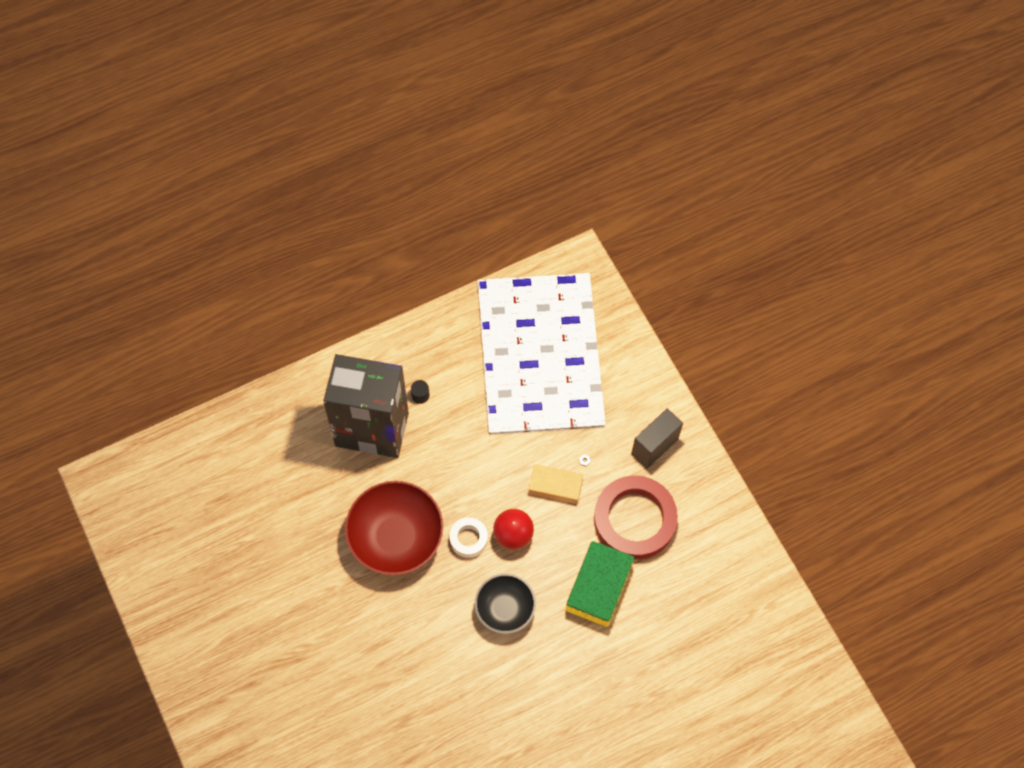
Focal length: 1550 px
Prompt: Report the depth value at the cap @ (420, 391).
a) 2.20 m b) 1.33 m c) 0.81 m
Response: a

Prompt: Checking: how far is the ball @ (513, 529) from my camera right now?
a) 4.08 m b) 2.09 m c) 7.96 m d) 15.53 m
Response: b

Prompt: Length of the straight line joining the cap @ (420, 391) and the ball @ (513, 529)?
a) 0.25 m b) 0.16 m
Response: a

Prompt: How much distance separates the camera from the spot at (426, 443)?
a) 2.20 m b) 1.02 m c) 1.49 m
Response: a

